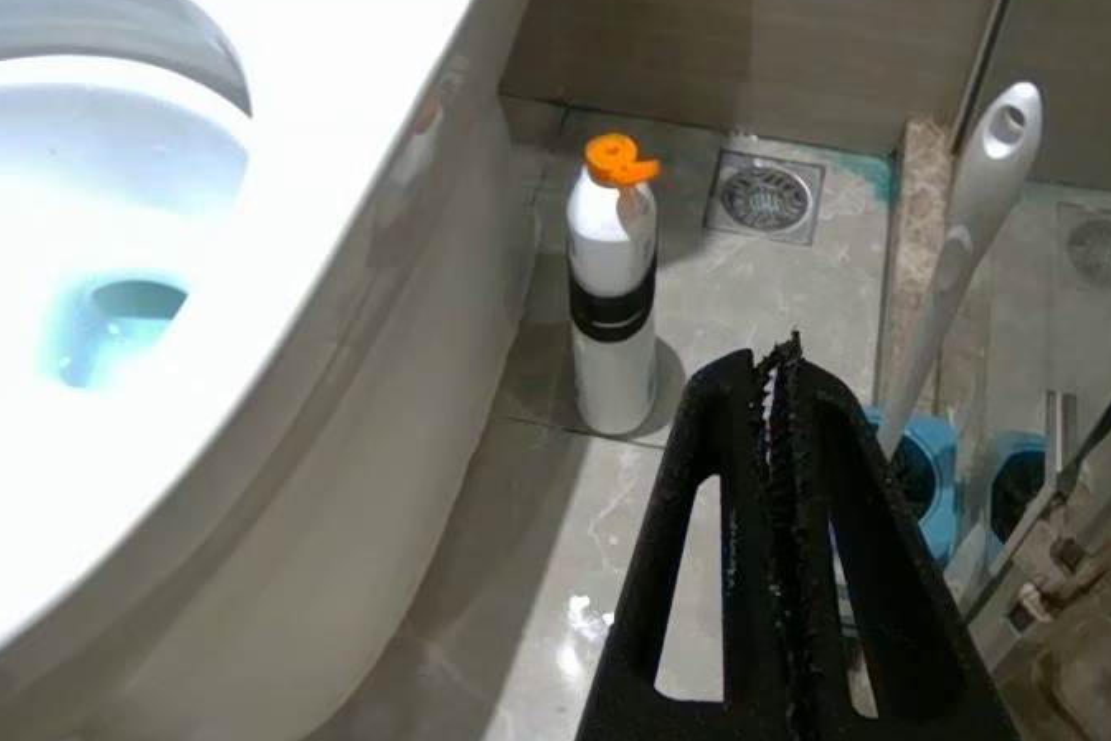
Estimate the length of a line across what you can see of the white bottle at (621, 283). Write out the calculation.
Physical size ≈ 5.4 cm
Endpoints: (571, 283), (654, 284)
Size in the image = √((654 − 571)² + (284 − 283)²) = 83 px
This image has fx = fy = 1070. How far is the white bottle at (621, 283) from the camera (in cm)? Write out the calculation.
Depth = focal length × physical size ÷ size in the image = 1070 × 5.4 ÷ 83 = 69.6 cm
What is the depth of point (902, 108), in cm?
95.0
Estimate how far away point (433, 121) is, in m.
0.475
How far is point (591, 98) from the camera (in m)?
1.010
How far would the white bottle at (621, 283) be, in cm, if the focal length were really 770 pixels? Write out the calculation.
Depth = focal length × physical size ÷ size in the image = 770 × 5.4 ÷ 83 = 50.1 cm
